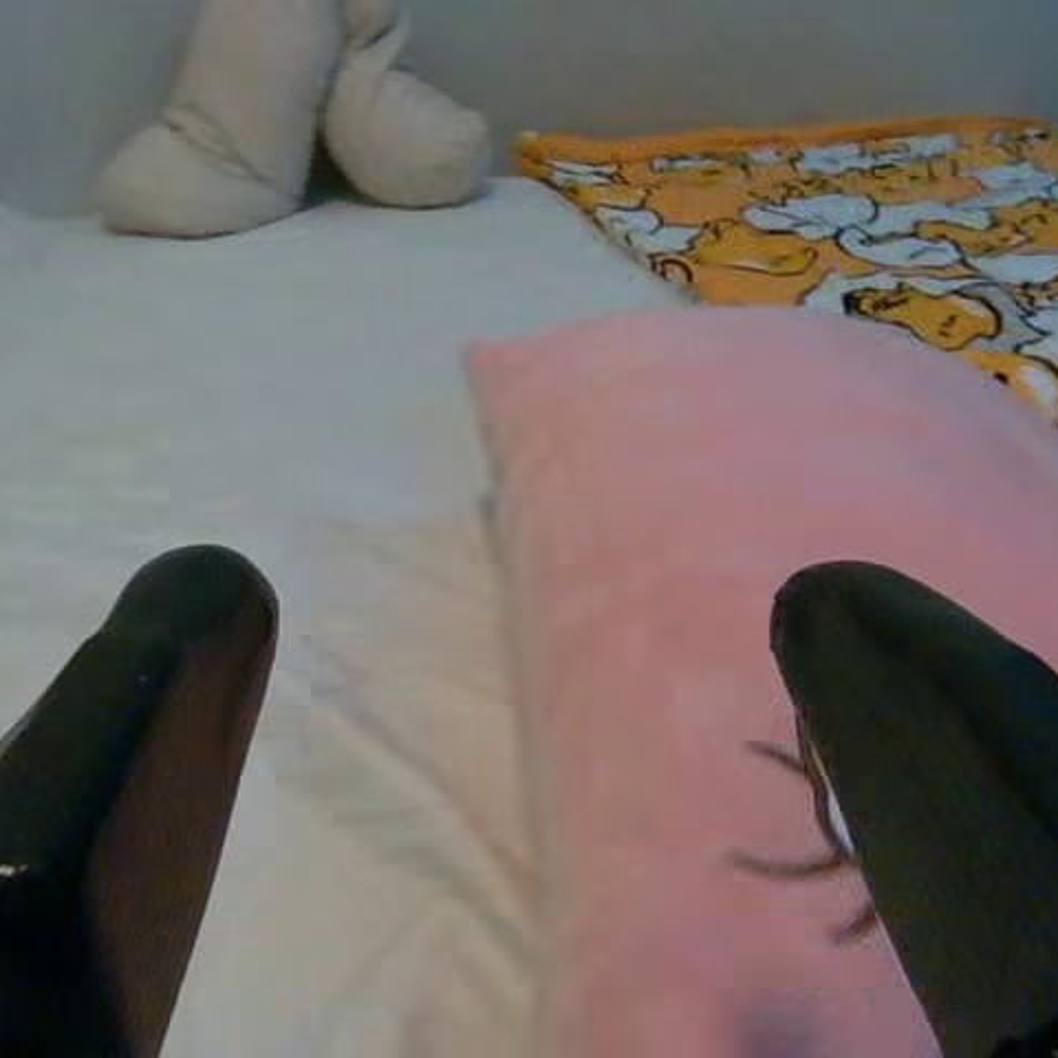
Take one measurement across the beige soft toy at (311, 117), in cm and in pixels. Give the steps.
True span ~ 37.0 cm
Opposite edges: (159, 117), (481, 117)
Span in the image = 481 - 159 = 322 px
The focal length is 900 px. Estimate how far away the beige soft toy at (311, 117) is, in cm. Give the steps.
Distance from the camera = focal length * true span / span in the image = 900 * 37.0 / 322 = 103.4 cm
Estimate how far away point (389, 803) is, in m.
0.35
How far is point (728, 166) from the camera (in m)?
1.14
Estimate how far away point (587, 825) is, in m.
0.23
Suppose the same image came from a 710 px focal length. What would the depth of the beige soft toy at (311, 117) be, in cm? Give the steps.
Distance from the camera = focal length * true span / span in the image = 710 * 37.0 / 322 = 81.6 cm
